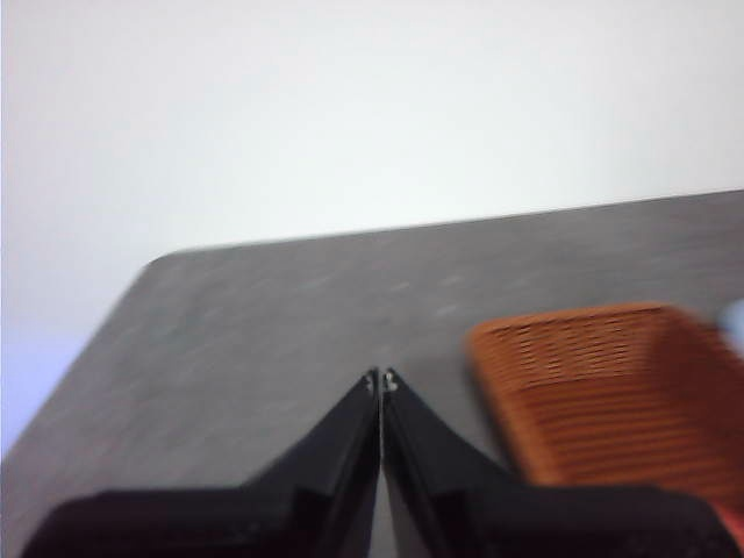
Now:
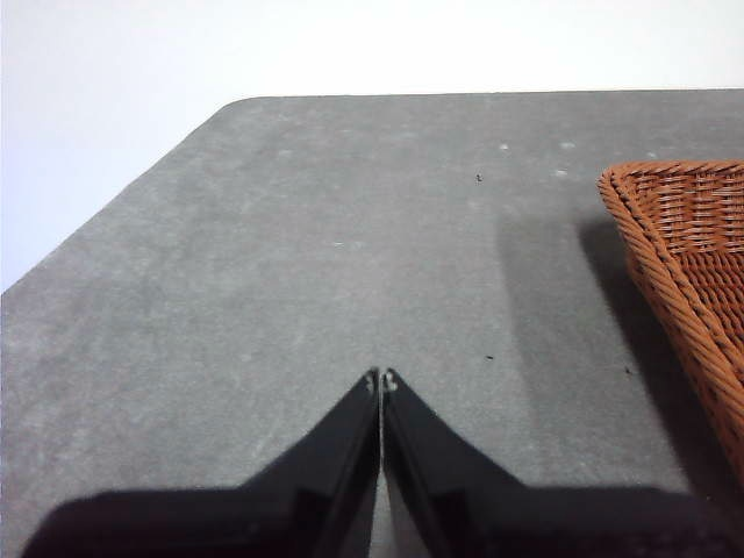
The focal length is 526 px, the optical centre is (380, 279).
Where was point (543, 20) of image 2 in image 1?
[418, 172]
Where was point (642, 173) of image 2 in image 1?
[502, 329]
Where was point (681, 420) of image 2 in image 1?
hidden
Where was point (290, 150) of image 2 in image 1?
[215, 309]
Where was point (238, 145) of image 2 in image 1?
[167, 308]
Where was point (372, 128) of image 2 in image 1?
[287, 277]
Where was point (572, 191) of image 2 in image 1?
[455, 327]
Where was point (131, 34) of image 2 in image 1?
[53, 210]
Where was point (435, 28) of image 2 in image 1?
[331, 184]
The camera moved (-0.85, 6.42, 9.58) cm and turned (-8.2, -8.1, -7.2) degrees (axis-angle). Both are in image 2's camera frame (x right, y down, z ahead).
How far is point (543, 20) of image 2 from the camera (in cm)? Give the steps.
Same point in image 1: (418, 172)
Lens distortion: small
Corrected for the turn = (418, 172) rotated by (8.2, 8.1, 7.2) degrees = (516, 98)
Parallax in y = 98 - 20 = 78 px
Pixels from centre = 98 - 279 = -181 px
Depth = (focal length * move down - pixels from centre * move ahead) / parallax = (526 * 6.42 - (-181) * 9.58) / 78 = (3376.92 - (-1733.98)) / 78 = 5110.9 / 78 = 65.5 cm
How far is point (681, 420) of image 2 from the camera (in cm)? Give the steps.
Same point in image 1: hidden, so can't triangulate
Estimated depth ≈ 25.8 cm
